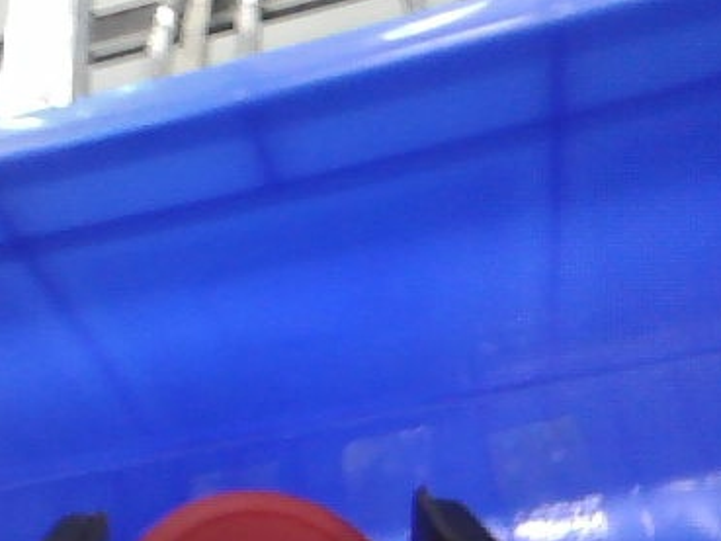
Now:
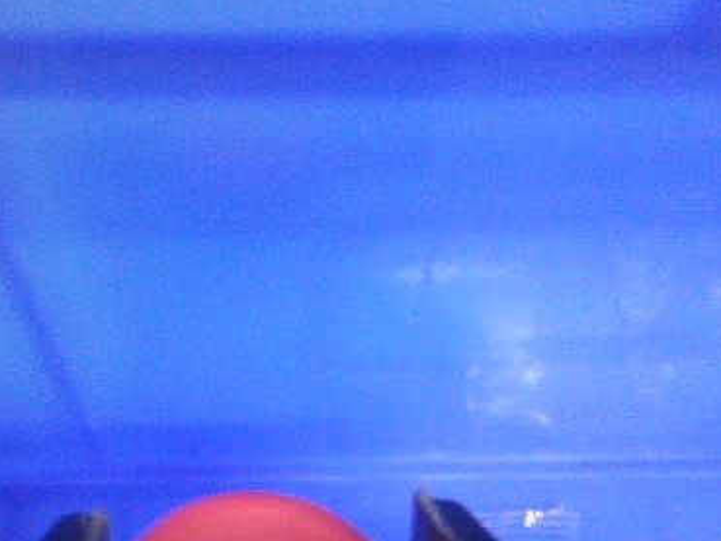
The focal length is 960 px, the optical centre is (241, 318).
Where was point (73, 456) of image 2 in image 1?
[138, 451]
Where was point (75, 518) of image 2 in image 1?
on the gripper
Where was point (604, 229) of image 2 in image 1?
[318, 273]
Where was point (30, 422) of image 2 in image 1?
[108, 430]
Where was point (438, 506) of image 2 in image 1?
on the gripper
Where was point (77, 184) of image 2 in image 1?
[84, 296]
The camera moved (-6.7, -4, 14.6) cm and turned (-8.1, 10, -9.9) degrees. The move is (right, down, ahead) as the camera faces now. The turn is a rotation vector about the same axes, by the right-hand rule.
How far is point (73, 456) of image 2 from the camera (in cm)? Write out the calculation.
Same point in image 1: (138, 451)
Lens distortion: small
With the camera's turn undone = (138, 451) rotated by (8.1, -10, 9.9) degrees = (-45, 282)
Parallax in y = 282 - 456 = -174 px
Pixels from centre = 282 - 318 = -36 px
Depth = (focal length · move down - pixels from centre · move ahead) / parallax = (960 · (-4) - (-36) · 14.6) / (-174) = (-3840 - (-525.6)) / (-174) = -3314.4 / (-174) = 19.0 cm
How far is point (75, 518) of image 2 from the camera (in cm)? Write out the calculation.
Same point in image 1: it moves with the camera, so can't triangulate
Depth ≈ 11.1 cm
